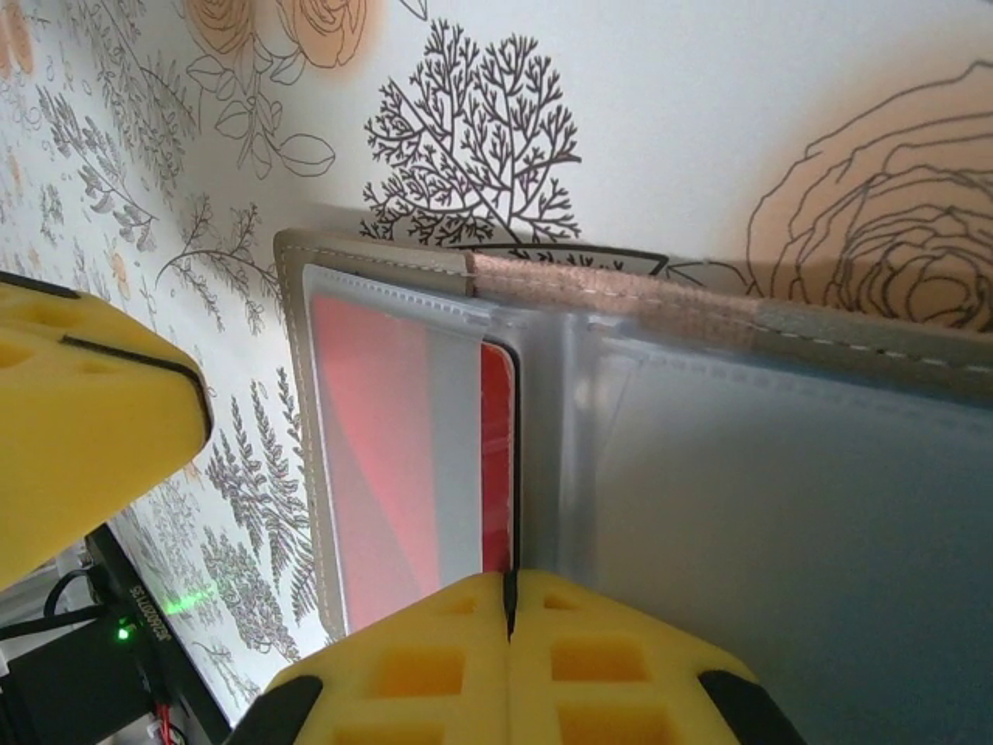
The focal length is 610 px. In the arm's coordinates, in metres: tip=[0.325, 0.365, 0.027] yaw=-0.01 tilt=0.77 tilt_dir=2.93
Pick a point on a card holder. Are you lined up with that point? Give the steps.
Card holder: pixel (781, 497)
Spot straight below the gripper: (561, 565)
Offset right in the image: about 0.035 m
Offset up in the image: about 0.028 m
Image right, in the arm's axes = (cos(yaw), sin(yaw)) = (cos(-0.01), sin(-0.01)) = (1.000, -0.010)
Image up, in the arm's axes = (-sin(yaw), cos(yaw)) = (0.010, 1.000)
Move = offset right * image right + offset up * image up = 0.035 * (1.000, -0.010) + 0.028 * (0.010, 1.000) = (0.035, 0.028) m
Goal = tip + move = (0.325, 0.365) + (0.035, 0.028) = (0.360, 0.393) m
Distance to move = sqrt(0.035^2 + 0.028^2) = 0.045 m
Lined up (within 0.02 m)? 0.045 >= 0.02, so no
